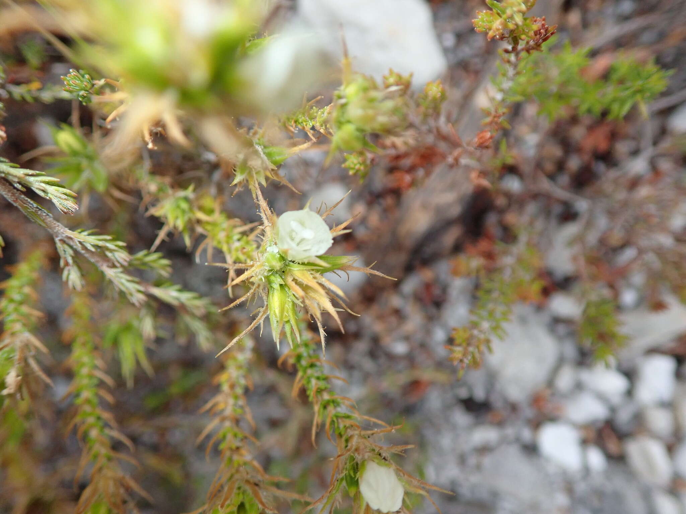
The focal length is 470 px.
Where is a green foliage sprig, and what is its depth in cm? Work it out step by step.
Position in the image: (582, 90)
Endpoints: (512, 82), (666, 86)
Span in the image = sqrt((666 - 512)^2 + (86 - 82)^2) = 154 px
Physical span: about 3.4 cm
Distance = focal length * physical span / span in the image = 470 * 3.4 / 154 = 10.4 cm
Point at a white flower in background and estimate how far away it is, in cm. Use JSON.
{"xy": [284, 69], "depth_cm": 4.6}
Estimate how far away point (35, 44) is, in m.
0.107
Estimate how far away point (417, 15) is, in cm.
14.0
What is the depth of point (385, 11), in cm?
13.6
